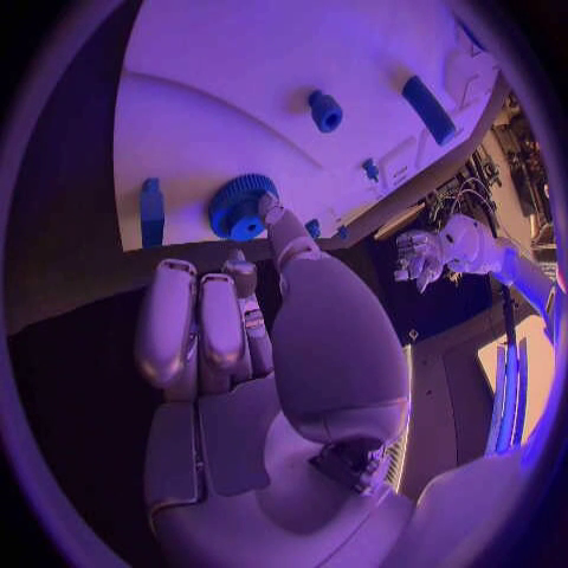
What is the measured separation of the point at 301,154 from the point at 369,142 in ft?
0.236

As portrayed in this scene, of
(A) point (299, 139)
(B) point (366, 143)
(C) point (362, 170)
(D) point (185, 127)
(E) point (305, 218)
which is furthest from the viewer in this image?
(E) point (305, 218)

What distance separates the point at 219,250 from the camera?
182 millimetres

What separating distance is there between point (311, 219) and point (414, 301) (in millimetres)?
2888

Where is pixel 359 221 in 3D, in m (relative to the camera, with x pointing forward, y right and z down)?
(0.363, 0.201, -0.125)

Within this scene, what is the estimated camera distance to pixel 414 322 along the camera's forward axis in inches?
82.42

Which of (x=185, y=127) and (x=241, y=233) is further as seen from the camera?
(x=241, y=233)

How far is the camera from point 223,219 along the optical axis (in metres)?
0.112

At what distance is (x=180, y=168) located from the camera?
0.232ft

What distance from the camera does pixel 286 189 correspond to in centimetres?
13.6

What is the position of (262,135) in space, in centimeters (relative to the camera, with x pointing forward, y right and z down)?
(7.6, -1.0, -6.8)

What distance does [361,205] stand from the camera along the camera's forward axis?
258mm

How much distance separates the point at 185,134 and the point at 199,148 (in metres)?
0.011

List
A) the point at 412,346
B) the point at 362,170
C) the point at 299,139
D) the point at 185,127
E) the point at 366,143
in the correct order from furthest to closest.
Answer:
the point at 412,346, the point at 362,170, the point at 366,143, the point at 299,139, the point at 185,127

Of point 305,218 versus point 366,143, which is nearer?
point 366,143

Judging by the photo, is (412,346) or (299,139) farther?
(412,346)

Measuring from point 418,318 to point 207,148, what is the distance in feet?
10.276

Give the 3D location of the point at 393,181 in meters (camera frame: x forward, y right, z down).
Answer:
(0.193, 0.178, -0.128)

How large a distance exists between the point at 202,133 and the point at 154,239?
52 mm

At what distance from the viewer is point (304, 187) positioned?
143 mm

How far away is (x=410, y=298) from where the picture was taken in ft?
6.968

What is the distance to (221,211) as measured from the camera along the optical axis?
10.4cm

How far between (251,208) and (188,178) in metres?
0.047
